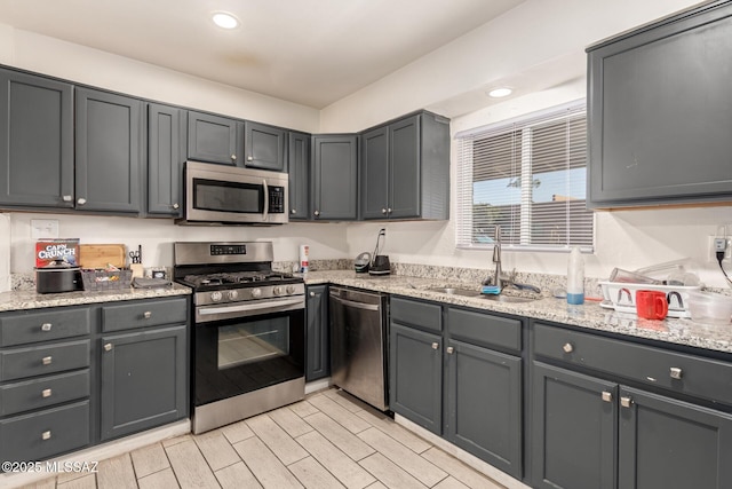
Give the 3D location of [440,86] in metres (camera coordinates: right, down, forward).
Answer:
(0.55, -1.17, 2.67)

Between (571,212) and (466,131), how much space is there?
105 centimetres

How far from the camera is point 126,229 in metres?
2.79

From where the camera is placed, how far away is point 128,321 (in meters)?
2.23

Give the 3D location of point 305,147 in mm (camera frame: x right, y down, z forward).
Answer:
(-567, -918, 3414)

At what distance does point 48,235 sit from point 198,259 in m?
0.97

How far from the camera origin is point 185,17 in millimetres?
2303

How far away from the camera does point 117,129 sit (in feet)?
8.17

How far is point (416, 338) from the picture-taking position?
2.37m

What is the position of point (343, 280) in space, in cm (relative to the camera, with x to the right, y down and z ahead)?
(-19, 30, 302)

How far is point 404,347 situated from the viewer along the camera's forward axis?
2477 mm

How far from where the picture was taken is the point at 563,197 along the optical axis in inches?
92.2

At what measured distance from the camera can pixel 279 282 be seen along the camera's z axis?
2.81m

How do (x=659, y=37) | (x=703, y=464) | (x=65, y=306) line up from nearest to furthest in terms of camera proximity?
(x=703, y=464), (x=659, y=37), (x=65, y=306)

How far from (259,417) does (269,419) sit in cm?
9

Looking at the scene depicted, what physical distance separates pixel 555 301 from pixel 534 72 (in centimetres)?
137

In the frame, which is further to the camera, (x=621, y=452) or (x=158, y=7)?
(x=158, y=7)

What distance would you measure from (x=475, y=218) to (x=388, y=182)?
2.54ft

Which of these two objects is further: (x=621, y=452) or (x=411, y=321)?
(x=411, y=321)

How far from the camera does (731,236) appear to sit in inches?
66.1

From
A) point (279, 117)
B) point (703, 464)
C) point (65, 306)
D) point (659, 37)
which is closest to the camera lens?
point (703, 464)

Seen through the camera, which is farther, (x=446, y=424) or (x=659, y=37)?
(x=446, y=424)

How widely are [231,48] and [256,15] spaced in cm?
50
